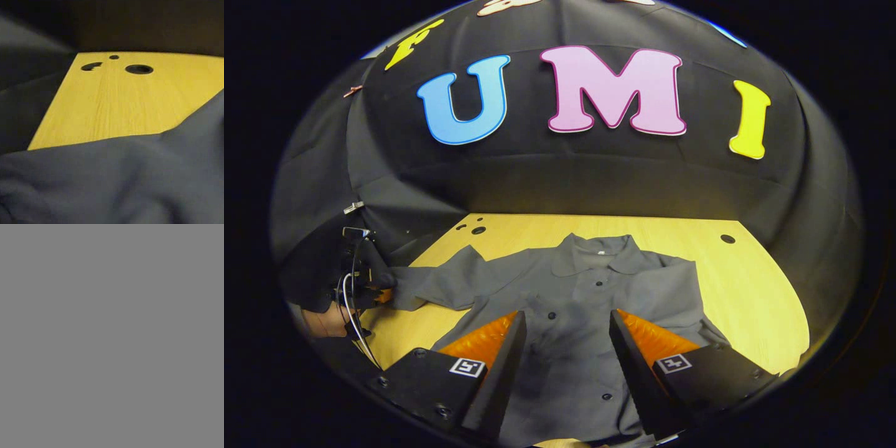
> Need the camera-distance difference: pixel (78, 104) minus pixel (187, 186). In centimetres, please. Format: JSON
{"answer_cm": 16.2}
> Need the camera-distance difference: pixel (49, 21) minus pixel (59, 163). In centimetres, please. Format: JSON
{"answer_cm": 26.0}
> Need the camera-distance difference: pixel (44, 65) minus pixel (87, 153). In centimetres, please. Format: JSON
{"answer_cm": 30.0}
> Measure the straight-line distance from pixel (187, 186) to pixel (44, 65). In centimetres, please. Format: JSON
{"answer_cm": 43.9}
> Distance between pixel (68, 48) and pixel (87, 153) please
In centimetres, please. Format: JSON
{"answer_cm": 38.8}
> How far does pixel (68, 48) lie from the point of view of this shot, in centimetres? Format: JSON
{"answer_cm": 51.6}
